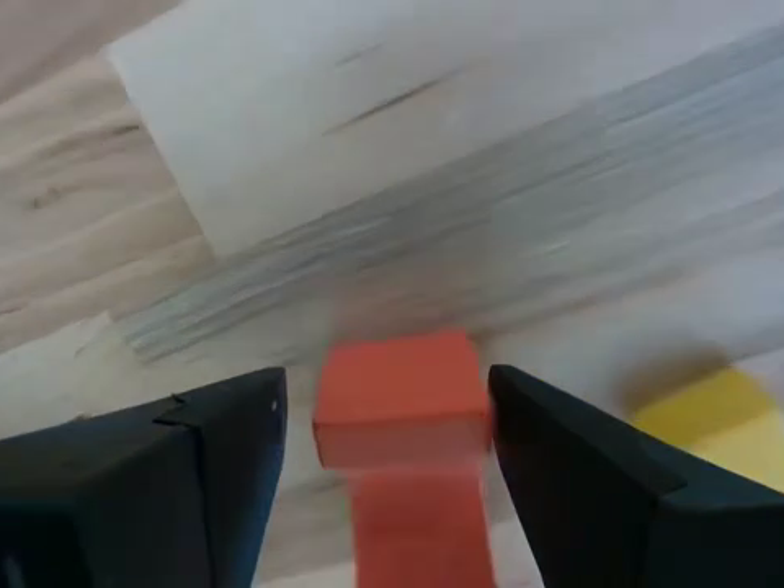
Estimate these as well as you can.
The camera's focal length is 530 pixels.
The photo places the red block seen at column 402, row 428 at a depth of 8.8cm.
